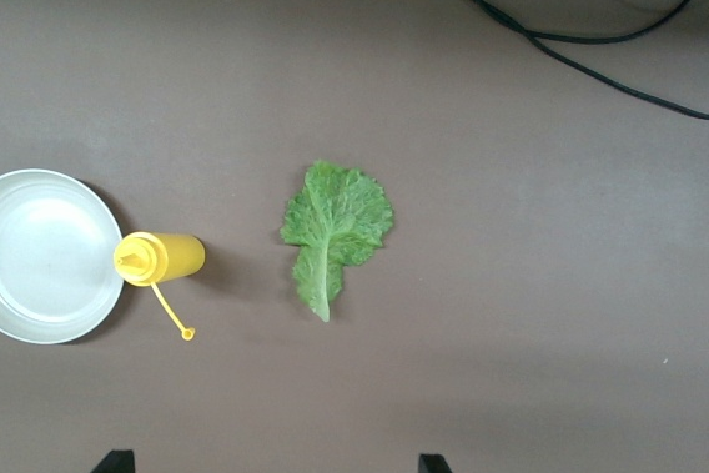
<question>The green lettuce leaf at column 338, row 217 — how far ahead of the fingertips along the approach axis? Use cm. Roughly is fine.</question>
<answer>38 centimeters</answer>
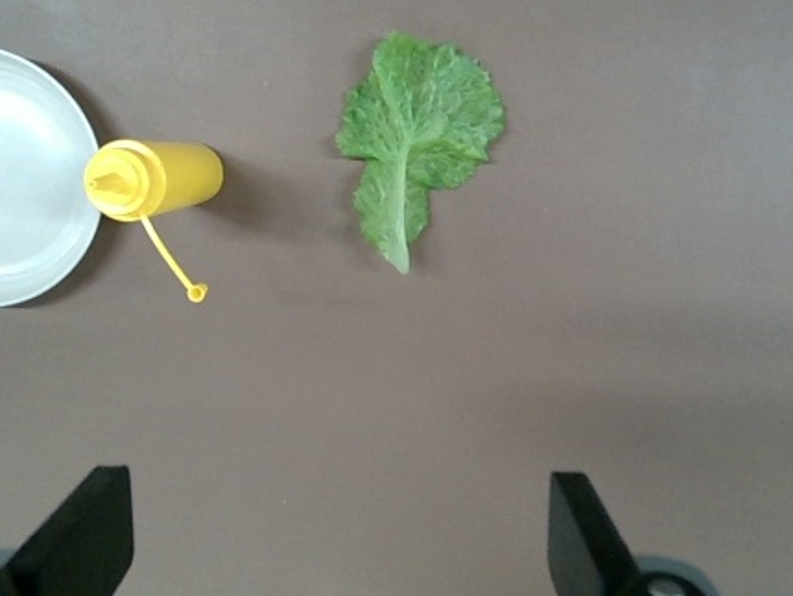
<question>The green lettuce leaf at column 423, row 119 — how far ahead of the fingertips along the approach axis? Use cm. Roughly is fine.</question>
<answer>38 centimeters</answer>
